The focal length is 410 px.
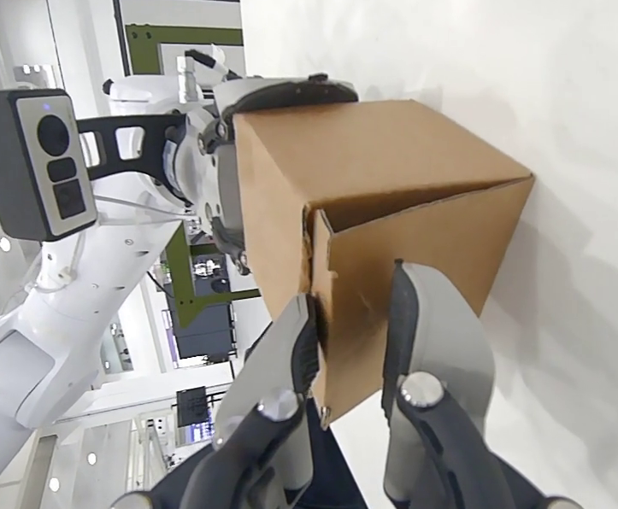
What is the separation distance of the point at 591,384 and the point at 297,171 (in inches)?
4.54

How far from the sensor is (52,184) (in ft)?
0.658

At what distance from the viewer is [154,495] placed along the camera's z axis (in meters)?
0.073

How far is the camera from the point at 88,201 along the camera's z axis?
0.221 metres

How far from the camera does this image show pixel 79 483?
5.029 metres

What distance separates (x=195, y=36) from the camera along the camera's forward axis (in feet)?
2.733

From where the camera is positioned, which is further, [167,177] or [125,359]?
[125,359]

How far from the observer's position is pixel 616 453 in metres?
0.107

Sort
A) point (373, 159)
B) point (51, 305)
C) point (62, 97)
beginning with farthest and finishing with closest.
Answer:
point (51, 305) > point (62, 97) > point (373, 159)

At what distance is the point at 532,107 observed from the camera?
0.418 feet

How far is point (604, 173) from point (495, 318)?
0.245 feet

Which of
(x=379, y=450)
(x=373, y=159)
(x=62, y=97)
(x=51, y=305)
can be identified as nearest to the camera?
(x=373, y=159)

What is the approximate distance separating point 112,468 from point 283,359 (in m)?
6.394

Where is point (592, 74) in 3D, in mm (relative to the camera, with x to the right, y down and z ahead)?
(78, -51, 104)

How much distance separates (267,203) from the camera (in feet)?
0.476

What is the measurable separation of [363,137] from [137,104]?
0.229m

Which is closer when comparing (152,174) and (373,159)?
(373,159)

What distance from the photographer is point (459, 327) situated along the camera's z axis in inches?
3.58

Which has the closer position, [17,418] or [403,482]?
[403,482]

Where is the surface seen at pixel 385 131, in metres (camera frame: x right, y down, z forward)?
(0.027, -0.045, 0.149)

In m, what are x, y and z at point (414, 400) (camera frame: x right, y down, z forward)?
(0.021, 0.029, 0.078)

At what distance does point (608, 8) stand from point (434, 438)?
4.62 inches

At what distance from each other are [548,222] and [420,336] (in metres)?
0.072
